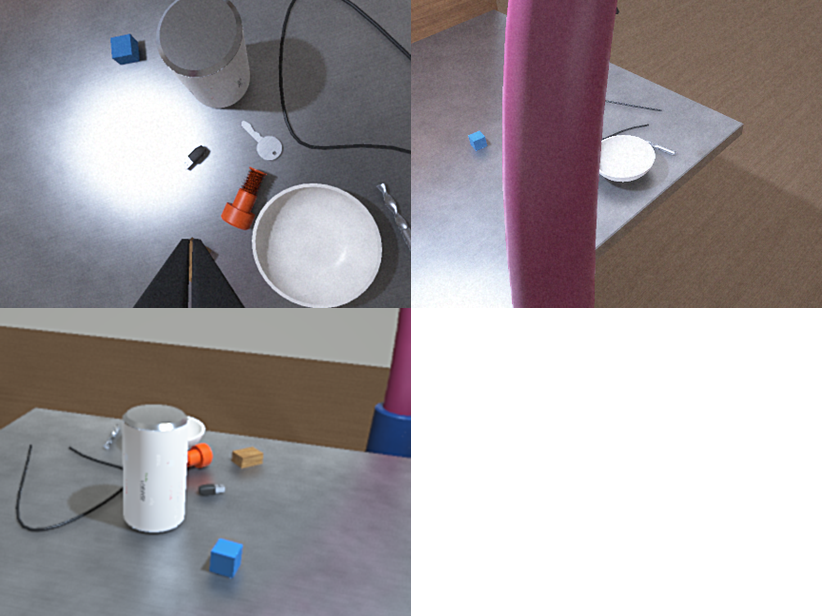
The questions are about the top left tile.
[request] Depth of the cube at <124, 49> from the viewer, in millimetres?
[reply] 366
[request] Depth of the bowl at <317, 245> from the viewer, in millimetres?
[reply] 336
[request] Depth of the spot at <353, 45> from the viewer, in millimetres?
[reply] 348
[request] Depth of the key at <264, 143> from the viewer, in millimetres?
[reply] 353
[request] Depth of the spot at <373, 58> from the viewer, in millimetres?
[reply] 344
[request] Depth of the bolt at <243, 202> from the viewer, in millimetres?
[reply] 331
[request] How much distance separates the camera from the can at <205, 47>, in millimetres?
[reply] 248
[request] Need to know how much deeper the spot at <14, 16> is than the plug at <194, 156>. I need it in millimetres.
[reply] 66
